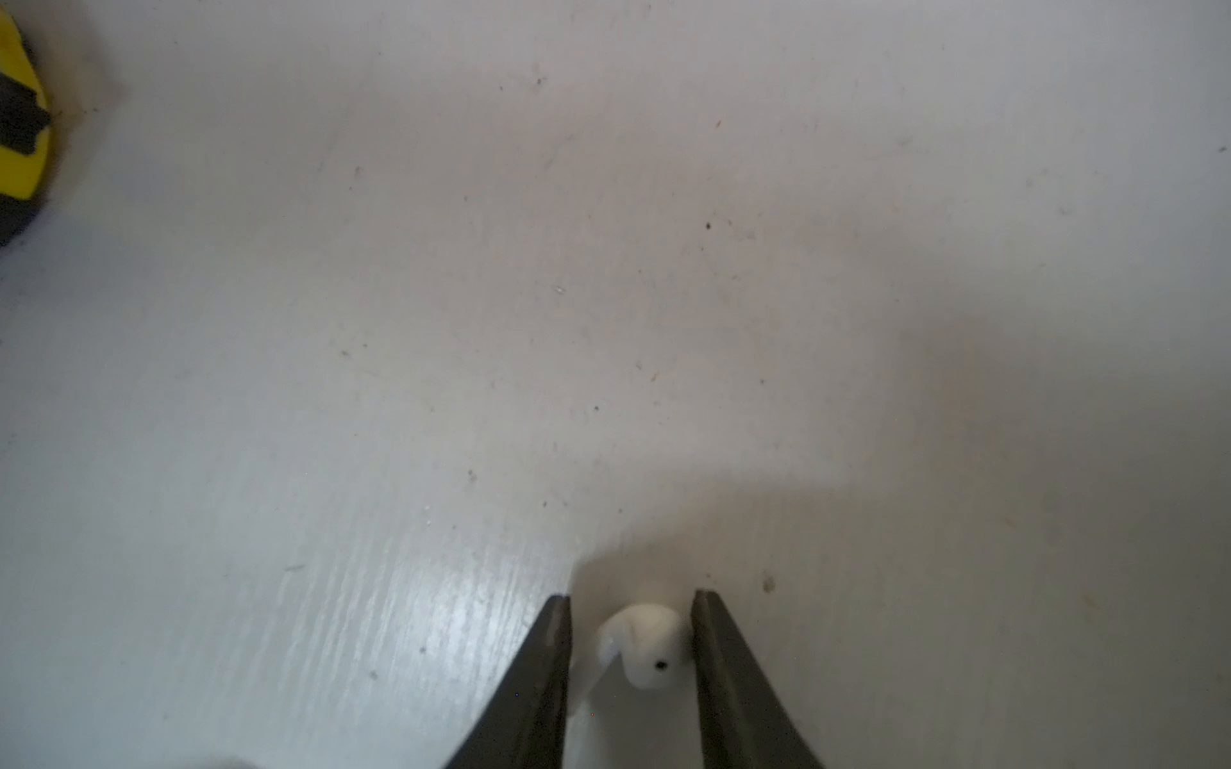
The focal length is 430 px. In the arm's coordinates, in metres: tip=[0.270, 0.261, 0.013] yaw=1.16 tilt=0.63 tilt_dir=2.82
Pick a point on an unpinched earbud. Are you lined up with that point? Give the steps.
Unpinched earbud: at (649, 649)
Spot straight below the gripper: (627, 615)
Gap right in the image ≈ 0.005 m
Gap up in the image ≈ -0.006 m
Image right, in the arm's axes = (cos(yaw), sin(yaw)) = (cos(1.16), sin(1.16)) = (0.399, 0.917)
Image up, in the arm's axes = (-sin(yaw), cos(yaw)) = (-0.917, 0.399)
Move = gap right · image right + gap up · image up = 0.005 · (0.399, 0.917) + (-0.006) · (-0.917, 0.399) = (0.007, 0.002) m
New position = tip + move = (0.270, 0.261) + (0.007, 0.002) = (0.277, 0.263) m
Length of the move = √(0.007² + 0.002²) = 0.007 m
Lined up (within 0.02 m)? 0.007 < 0.02, so yes
